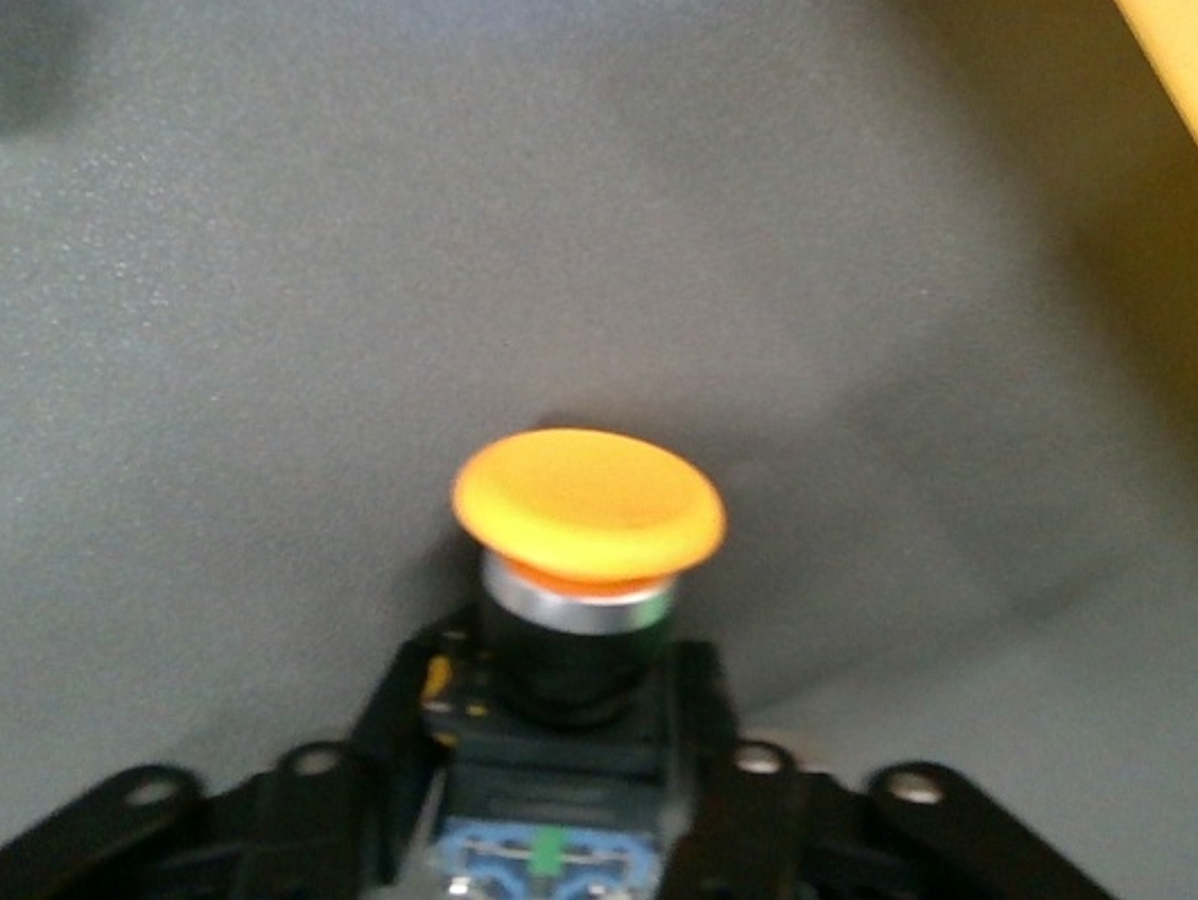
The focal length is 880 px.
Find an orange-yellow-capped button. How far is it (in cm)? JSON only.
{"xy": [595, 507], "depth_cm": 12.7}
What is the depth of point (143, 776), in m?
0.110
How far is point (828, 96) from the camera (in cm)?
13.4
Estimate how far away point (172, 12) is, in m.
0.125
